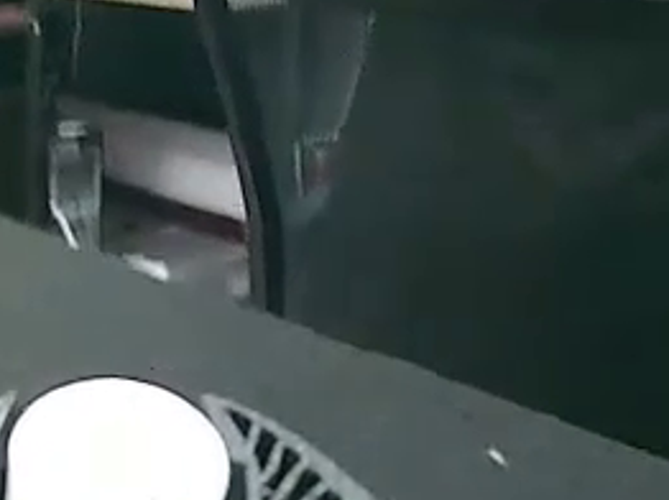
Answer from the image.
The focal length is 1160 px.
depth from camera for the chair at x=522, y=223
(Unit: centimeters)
70 cm
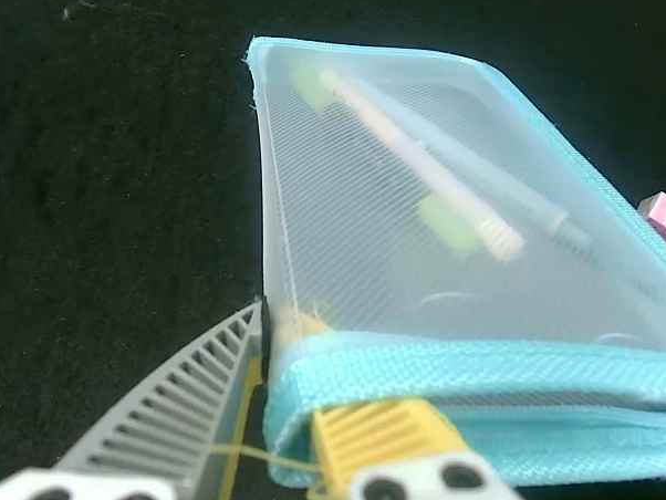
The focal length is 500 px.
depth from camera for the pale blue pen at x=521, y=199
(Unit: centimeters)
21 cm
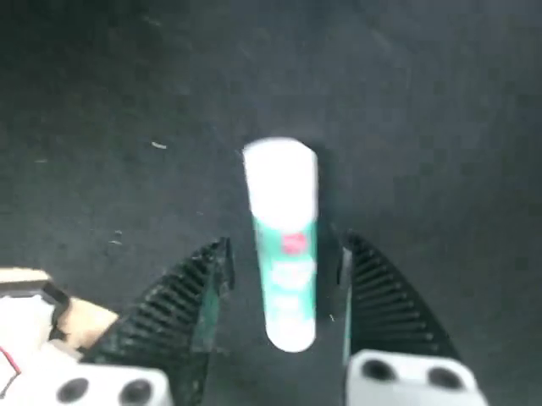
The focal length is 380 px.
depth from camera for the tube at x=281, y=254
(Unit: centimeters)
14 cm
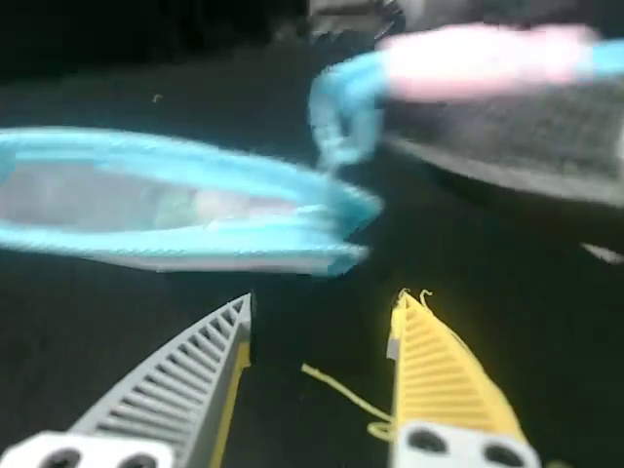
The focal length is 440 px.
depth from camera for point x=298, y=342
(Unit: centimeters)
30 cm
